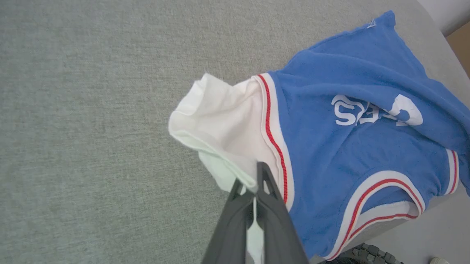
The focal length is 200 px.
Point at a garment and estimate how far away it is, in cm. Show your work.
Pixel: (360, 132)
Edges: (293, 57), (365, 227)
Size in the image = sqrt((365 - 293)^2 + (227 - 57)^2) = 185 px
Physical size ≈ 20.7 cm
Distance = focal length * physical size / size in the image = 200 * 20.7 / 185 = 22.4 cm
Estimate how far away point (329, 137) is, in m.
0.208
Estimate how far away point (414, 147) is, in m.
0.269
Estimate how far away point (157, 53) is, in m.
0.162
